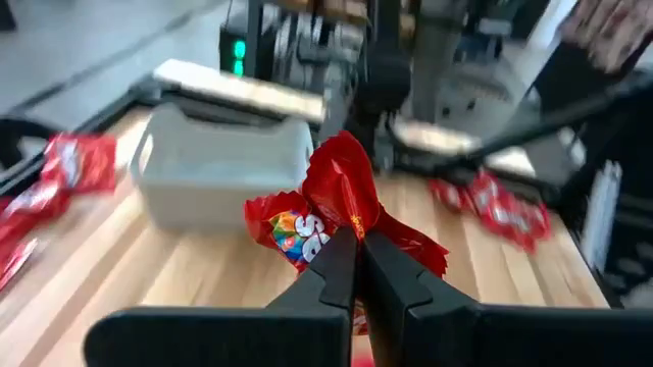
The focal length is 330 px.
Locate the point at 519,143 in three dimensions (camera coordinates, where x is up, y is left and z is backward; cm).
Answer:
(6.4, -28.3, -48.6)

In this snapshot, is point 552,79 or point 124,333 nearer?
point 124,333

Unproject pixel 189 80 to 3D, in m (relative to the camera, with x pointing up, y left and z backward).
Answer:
(0.198, 0.260, -0.614)

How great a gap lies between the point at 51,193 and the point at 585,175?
0.712 m

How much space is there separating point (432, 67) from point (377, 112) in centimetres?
133.2

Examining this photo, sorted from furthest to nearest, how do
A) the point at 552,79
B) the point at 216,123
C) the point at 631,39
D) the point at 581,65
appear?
the point at 552,79 > the point at 581,65 > the point at 631,39 > the point at 216,123

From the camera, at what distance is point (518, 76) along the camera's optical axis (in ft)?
11.765

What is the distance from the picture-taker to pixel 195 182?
32.5 centimetres

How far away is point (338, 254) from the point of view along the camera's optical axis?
0.082 metres

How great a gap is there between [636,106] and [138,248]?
2.070 ft

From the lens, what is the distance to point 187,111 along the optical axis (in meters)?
0.534

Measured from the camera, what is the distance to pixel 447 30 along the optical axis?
1.518 meters

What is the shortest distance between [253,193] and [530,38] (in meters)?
4.347

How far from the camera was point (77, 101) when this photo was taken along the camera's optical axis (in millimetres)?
1909

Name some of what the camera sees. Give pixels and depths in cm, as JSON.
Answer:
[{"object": "shiny red candy packet", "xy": [342, 204], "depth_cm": 11.6}]

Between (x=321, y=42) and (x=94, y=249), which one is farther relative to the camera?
(x=321, y=42)

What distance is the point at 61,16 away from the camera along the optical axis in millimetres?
2664

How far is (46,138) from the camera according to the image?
40.3 centimetres
